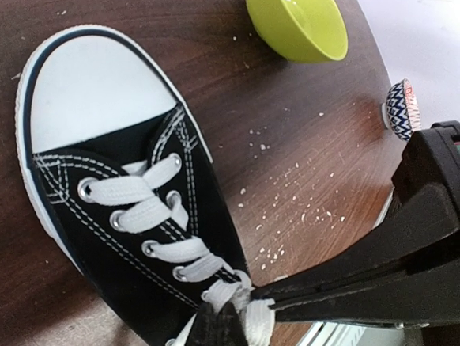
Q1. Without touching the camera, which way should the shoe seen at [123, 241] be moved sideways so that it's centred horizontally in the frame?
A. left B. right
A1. B

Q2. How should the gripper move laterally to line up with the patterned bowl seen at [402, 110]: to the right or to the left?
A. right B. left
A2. A

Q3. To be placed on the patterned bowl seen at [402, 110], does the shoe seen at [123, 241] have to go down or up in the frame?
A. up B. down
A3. A

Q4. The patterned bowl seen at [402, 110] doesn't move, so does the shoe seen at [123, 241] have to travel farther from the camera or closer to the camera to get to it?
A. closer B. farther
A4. B

